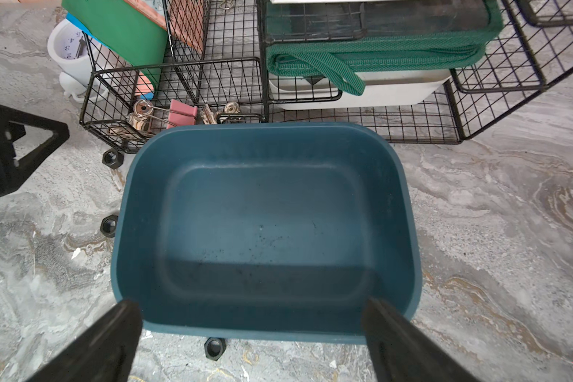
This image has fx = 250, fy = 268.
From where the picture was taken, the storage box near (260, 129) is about 23.9 cm away.
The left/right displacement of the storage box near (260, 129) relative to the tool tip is 0.4 cm right.
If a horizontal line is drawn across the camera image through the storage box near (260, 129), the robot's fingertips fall below it.
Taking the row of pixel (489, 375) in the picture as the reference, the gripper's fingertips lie above it.
